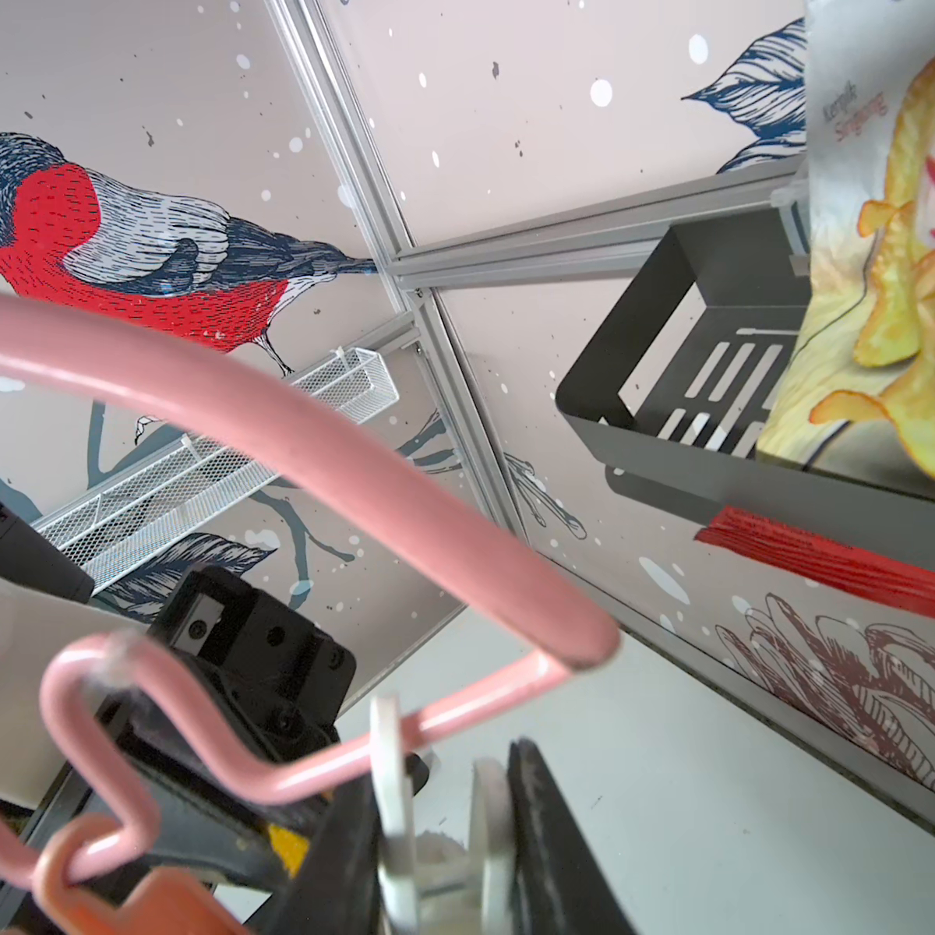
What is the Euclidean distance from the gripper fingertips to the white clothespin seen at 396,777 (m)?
0.025
